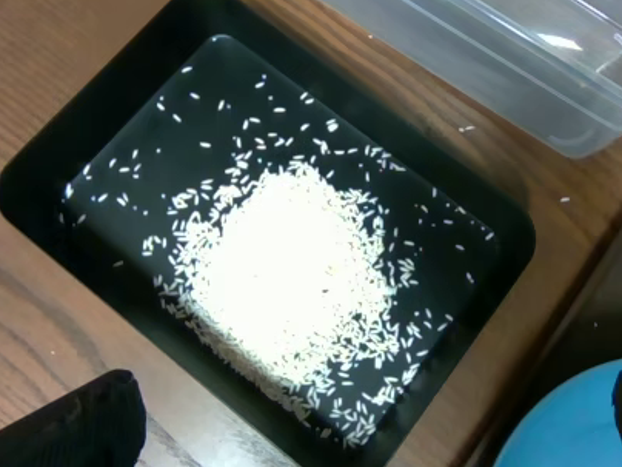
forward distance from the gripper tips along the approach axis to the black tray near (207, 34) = 11 inches
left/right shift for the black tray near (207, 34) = Left: 5 inches
